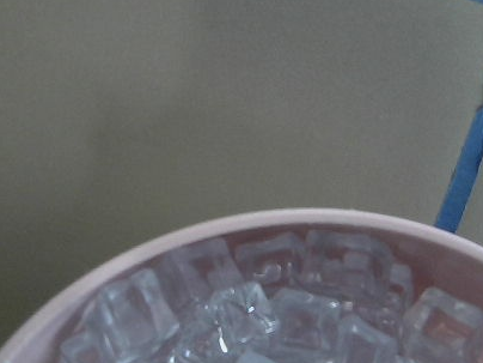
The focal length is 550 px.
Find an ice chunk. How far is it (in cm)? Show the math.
Position in the image: (133, 315)
Edge pixels: (98, 335), (165, 301)
Span in the image = sqrt((165 - 98)^2 + (335 - 301)^2) = 75 px
Physical span ≈ 2.3 cm
Distance from the camera = focal length * physical span / span in the image = 550 * 2.3 / 75 = 16.9 cm
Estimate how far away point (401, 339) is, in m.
0.19
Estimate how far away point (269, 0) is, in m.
0.23
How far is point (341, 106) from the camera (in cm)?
23.1
